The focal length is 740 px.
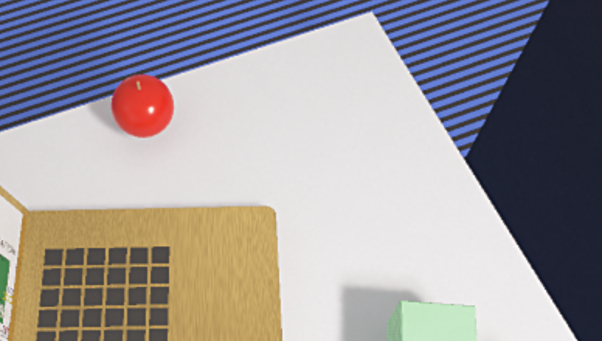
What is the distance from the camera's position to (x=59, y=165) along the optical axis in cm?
69.7

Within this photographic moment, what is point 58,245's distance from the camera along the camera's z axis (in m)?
0.642

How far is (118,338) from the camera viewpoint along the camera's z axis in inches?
23.78

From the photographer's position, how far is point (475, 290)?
665 millimetres

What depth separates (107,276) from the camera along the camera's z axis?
631 mm

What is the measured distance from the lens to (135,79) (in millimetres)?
687
